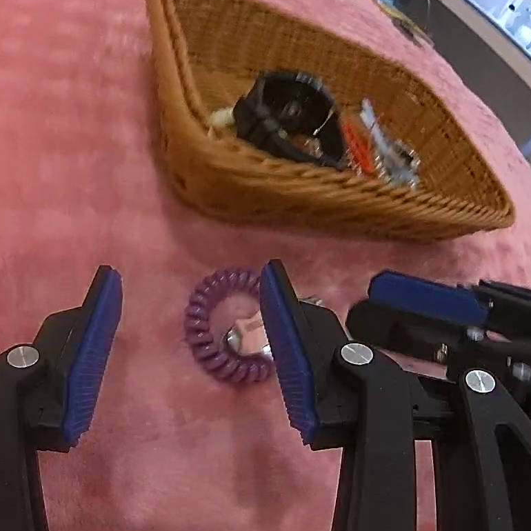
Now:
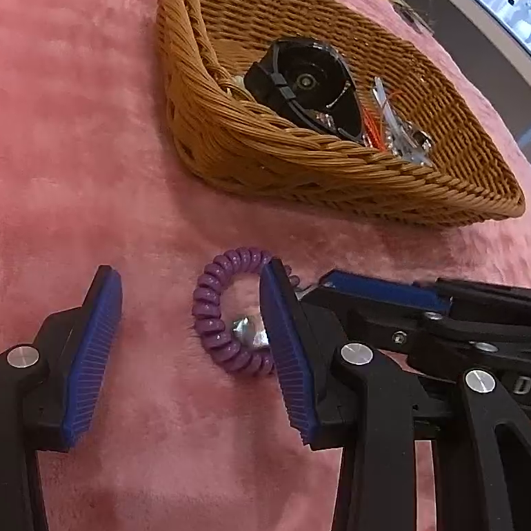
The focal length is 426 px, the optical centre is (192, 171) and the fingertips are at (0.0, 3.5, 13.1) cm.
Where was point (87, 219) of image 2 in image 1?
[89, 245]
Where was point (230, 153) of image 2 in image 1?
[216, 184]
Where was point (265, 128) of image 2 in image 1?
[243, 163]
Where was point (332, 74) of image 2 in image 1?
[316, 103]
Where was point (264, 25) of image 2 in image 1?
[255, 55]
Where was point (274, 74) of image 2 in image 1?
[258, 108]
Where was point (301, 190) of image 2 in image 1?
[289, 213]
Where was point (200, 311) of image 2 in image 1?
[191, 325]
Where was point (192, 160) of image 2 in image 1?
[185, 189]
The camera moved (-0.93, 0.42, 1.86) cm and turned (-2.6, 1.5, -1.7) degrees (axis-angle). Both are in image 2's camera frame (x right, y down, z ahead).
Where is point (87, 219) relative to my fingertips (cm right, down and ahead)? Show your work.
Match in image 1: (89, 245)
Lens distortion: small
Without the rotation = (89, 245) rotated by (2.6, -1.5, 1.7) degrees = (76, 222)
Parallax in x = 76 - 87 = -11 px
Pixels from centre = 76 - 192 = -116 px
Depth = (focal length × move right - pixels from centre × move ahead) / parallax = (426 × (-0.93) - (-116) × 1.86) / (-11) = (-396.18 - (-215.76)) / (-11) = -180.42 / (-11) = 16.4 cm
Right of the camera ≈ -4.2 cm
Down from the camera ≈ 1.9 cm
Offset = (right, down, depth) - fingertips = (-4.2, 1.9, 16.4) - (0.0, 3.5, 13.1) = (-4.2, -1.6, 3.3) cm
Between the fingers? no
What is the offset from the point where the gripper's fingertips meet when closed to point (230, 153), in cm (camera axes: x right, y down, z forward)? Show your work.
Match in image 1: (216, 184)
Lens distortion: small
Without the rotation = (216, 184) rotated by (2.6, -1.5, 1.7) degrees = (205, 165)
Parallax in x = 205 - 230 = -25 px
Pixels from centre = 205 - 192 = 13 px
Depth = (focal length × move right - pixels from centre × move ahead) / parallax = (426 × (-0.93) - 13 × 1.86) / (-25) = (-396.18 - 24.18) / (-25) = -420.36 / (-25) = 16.8 cm
Right of the camera = (x - centre x) × depth / focal length = (230 - 192) × 16.8 / 426 = 1.5 cm
Down from the camera = (y - centre y) × depth / focal length = (153 - 171) × 16.8 / 426 = -0.7 cm
Offset = (right, down, depth) - fingertips = (1.5, -0.7, 16.8) - (0.0, 3.5, 13.1) = (1.5, -4.2, 3.7) cm
Between the fingers? no
